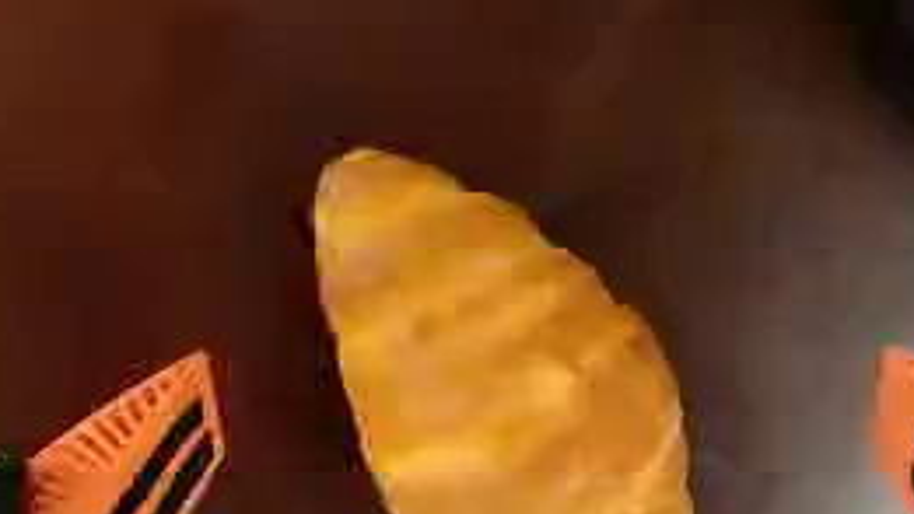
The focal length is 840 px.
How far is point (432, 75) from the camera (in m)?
0.20
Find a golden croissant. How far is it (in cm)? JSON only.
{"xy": [516, 400], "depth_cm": 16.4}
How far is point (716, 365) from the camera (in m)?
0.22
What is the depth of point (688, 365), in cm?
21.6
